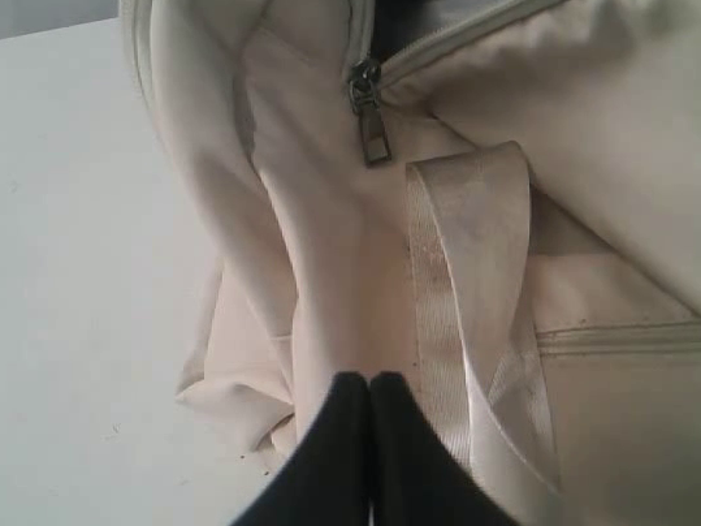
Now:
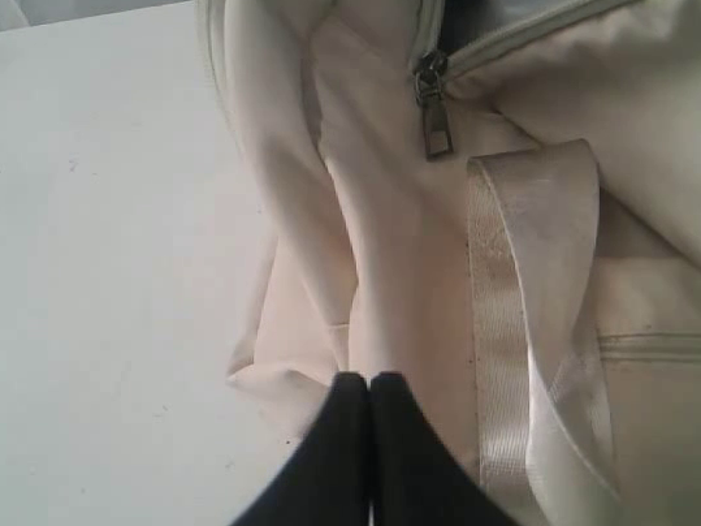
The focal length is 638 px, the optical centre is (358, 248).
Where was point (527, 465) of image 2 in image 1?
[471, 463]
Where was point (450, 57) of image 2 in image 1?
[383, 65]
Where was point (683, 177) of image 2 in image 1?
[610, 174]
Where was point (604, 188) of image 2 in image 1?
[536, 187]
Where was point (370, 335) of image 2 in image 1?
[311, 344]
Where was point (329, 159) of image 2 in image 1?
[263, 170]
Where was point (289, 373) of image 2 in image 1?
[237, 387]
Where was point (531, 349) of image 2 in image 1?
[466, 349]
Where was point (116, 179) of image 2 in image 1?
[59, 198]
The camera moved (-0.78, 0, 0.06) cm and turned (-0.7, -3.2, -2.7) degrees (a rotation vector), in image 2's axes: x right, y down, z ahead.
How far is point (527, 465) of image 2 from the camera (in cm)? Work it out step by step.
In image 1: (471, 463)
Lens distortion: small
Without the rotation = (471, 463) rotated by (0.7, 3.2, 2.7) degrees = (497, 463)
Disparity in x = 497 − 527 = -30 px
Pixels from centre = 497 − 358 = 139 px
Depth = (focal length × move right − pixels from centre × move ahead) ÷ disparity = (638 × (-0.78) − 139 × 0.06) ÷ (-30) = (-497.64 − 8.34) ÷ (-30) = -505.98 ÷ (-30) = 16.9 cm
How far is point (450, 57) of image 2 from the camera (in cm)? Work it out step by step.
In image 1: (383, 65)
Lens distortion: small
Without the rotation = (383, 65) rotated by (0.7, 3.2, 2.7) degrees = (428, 58)
Disparity in x = 428 − 450 = -22 px
Pixels from centre = 428 − 358 = 70 px
Depth = (focal length × move right − pixels from centre × move ahead) ÷ disparity = (638 × (-0.78) − 70 × 0.06) ÷ (-22) = (-497.64 − 4.2) ÷ (-22) = -501.84 ÷ (-22) = 22.8 cm
